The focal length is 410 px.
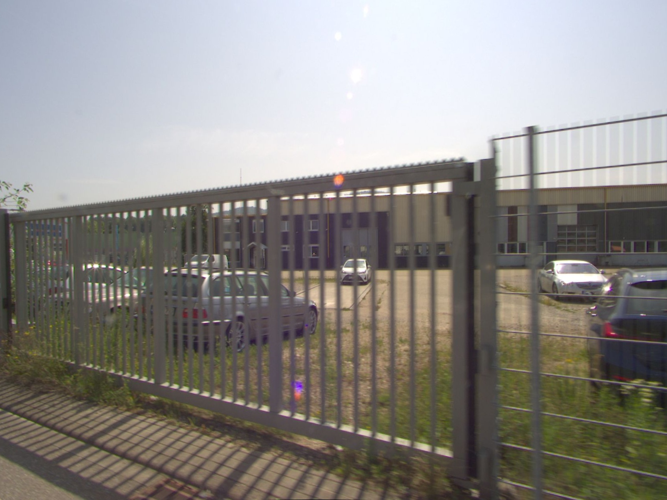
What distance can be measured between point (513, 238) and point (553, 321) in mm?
11094

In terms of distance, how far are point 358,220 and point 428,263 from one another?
46.2 metres

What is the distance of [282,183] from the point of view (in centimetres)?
332

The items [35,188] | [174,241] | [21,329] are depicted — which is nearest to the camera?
[174,241]

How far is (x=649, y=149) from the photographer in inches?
73.4

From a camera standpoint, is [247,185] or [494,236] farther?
[247,185]

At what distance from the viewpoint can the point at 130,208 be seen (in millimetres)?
4298

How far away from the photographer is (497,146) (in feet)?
7.55

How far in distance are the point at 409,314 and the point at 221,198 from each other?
10561 mm

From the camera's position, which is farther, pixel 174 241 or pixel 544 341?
pixel 544 341

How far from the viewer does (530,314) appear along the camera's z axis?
1309cm

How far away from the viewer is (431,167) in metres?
2.75

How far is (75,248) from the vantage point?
481 centimetres

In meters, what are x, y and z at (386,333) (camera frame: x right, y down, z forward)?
(1.24, 1.89, 9.68)

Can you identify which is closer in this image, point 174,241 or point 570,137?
point 570,137

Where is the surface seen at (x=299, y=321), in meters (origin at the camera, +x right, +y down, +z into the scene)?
(-0.76, 1.52, 8.91)

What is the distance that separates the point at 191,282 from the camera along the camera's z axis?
12.7ft

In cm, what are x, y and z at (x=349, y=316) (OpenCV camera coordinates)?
(48, 201, 1281)

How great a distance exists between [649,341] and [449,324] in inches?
303

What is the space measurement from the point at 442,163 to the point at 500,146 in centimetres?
49

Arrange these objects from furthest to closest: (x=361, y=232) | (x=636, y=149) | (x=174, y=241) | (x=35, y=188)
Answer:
(x=35, y=188) > (x=174, y=241) > (x=361, y=232) > (x=636, y=149)

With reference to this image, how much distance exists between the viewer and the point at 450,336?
30.1ft

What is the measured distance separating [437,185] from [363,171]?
547 mm
